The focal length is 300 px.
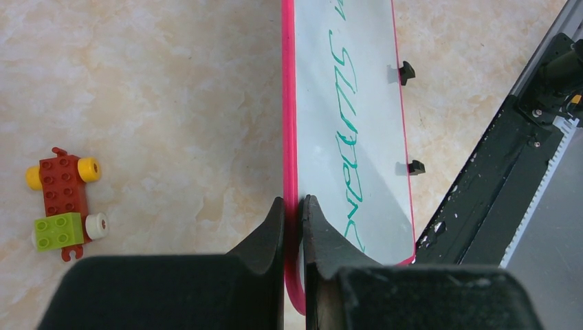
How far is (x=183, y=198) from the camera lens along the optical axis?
357mm

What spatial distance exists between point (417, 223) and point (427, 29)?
318 mm

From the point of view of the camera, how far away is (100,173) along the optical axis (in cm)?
34.3

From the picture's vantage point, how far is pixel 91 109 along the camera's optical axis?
1.163ft

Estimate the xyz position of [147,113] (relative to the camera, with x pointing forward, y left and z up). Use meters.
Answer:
(0.367, 0.185, 0.064)

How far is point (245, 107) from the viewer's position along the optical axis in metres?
0.40

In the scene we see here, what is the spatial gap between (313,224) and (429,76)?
1.468 feet

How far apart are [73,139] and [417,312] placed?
0.42 metres

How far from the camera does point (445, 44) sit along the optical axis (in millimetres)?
489

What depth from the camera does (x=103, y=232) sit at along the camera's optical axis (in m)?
0.32

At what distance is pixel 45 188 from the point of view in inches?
12.02

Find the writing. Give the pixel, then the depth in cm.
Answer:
[347,137], 21.1 cm

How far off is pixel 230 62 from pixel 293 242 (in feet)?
1.19

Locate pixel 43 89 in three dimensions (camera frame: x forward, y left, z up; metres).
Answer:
(0.348, 0.299, 0.089)

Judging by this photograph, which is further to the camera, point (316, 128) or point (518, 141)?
point (518, 141)

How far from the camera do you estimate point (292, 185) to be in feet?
0.45

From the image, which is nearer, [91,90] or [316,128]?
[316,128]
